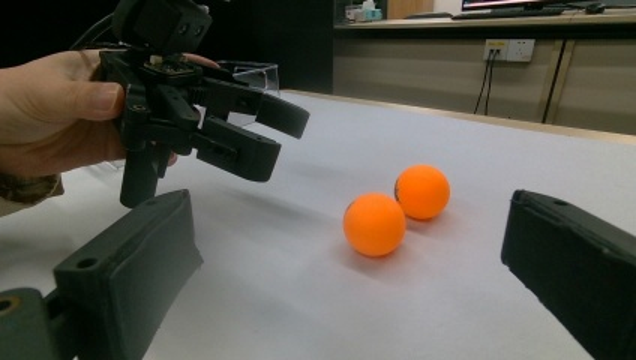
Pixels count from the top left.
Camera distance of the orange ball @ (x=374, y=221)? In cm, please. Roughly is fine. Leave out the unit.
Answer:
19
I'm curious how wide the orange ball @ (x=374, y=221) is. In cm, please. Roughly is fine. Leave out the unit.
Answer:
4
